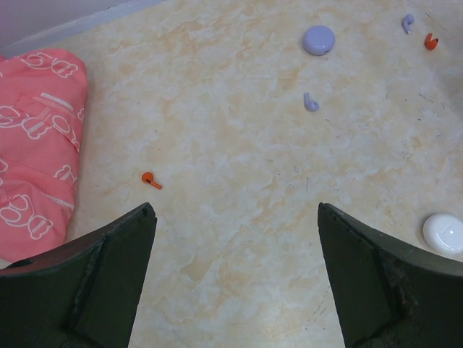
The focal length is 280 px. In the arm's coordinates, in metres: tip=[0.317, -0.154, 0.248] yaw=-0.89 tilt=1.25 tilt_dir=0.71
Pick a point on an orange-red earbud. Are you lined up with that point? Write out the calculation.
Orange-red earbud: pixel (148, 177)
Spot straight below the gripper: (251, 255)
Error right in the image ≈ -0.143 m
Error up in the image ≈ 0.105 m
Image right, in the arm's axes = (cos(yaw), sin(yaw)) = (cos(-0.89), sin(-0.89)) = (0.629, -0.777)
Image up, in the arm's axes = (-sin(yaw), cos(yaw)) = (0.777, 0.629)
Move = error right · image right + error up · image up = -0.143 · (0.629, -0.777) + 0.105 · (0.777, 0.629) = (-0.008, 0.177) m
New position = tip + move = (0.317, -0.154) + (-0.008, 0.177) = (0.309, 0.023) m
Distance to move = √((-0.008)² + 0.177²) = 0.177 m
Lined up (within 0.02 m)? 0.177 ≥ 0.02, so no
